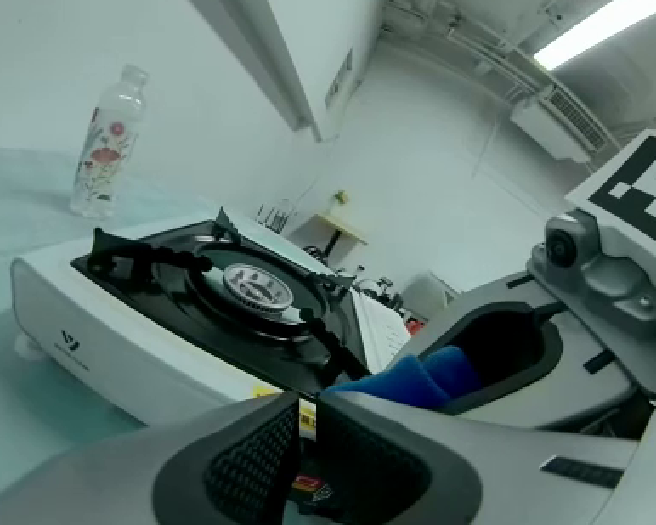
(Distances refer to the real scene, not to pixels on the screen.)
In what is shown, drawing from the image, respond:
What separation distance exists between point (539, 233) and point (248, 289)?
3971mm

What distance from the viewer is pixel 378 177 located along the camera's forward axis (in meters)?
2.89

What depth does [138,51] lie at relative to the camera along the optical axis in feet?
1.62

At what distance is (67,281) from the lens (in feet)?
0.33

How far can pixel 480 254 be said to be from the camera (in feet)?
9.88

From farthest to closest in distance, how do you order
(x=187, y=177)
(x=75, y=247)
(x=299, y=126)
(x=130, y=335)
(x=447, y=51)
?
(x=447, y=51) > (x=299, y=126) > (x=187, y=177) > (x=75, y=247) > (x=130, y=335)

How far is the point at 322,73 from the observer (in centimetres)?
158.4

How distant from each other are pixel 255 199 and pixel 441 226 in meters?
2.13

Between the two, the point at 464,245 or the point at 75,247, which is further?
the point at 464,245

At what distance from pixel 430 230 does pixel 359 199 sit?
3.024 ft

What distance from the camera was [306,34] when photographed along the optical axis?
41.72 inches

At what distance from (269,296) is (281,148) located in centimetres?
218.1

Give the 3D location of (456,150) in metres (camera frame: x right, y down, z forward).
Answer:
(1.530, -1.321, 2.792)

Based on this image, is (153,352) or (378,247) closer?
(153,352)

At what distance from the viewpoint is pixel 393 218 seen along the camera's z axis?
296.3cm

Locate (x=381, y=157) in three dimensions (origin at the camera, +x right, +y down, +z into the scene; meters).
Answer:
(0.626, -1.209, 2.842)

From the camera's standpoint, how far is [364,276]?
309.1 centimetres

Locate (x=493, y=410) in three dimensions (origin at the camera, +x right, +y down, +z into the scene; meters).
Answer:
(0.063, 0.055, 0.081)

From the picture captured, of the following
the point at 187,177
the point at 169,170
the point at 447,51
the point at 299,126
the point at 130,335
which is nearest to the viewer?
the point at 130,335

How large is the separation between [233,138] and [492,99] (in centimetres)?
317.4

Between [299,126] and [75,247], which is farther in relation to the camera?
[299,126]

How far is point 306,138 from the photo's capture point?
2462 mm

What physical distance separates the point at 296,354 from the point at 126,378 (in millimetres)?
105
